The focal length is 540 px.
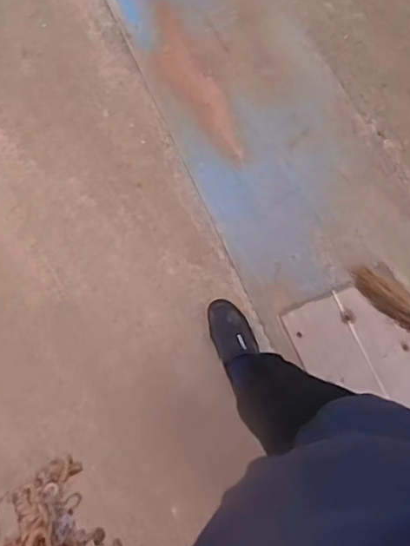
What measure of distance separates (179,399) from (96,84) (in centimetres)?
88.4

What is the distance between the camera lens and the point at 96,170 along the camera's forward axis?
1.453m

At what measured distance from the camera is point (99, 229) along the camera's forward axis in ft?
4.672

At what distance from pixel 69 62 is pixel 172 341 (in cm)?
85.3

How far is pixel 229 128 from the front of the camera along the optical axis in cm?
143.8

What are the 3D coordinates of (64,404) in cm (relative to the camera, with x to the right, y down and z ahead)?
(-33.9, 31.0, 137.5)

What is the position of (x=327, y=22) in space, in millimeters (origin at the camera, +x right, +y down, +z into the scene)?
(355, -723, 1483)

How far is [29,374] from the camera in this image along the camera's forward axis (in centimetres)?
138.5

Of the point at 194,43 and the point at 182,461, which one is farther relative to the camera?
the point at 194,43

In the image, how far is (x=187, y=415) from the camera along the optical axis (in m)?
1.340

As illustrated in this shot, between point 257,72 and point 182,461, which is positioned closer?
point 182,461

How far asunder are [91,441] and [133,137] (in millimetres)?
775

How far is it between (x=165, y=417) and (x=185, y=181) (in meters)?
0.585

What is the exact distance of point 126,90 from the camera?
149.4 cm

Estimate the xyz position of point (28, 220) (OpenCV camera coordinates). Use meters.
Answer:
(-0.472, -0.143, 1.438)

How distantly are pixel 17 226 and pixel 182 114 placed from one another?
1.776 feet

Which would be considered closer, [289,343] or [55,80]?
[289,343]

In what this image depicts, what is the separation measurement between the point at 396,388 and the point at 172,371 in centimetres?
52.0

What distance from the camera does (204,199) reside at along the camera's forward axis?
1417 mm

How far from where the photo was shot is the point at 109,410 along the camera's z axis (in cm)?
136.8

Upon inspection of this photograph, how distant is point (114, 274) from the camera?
140.5 centimetres
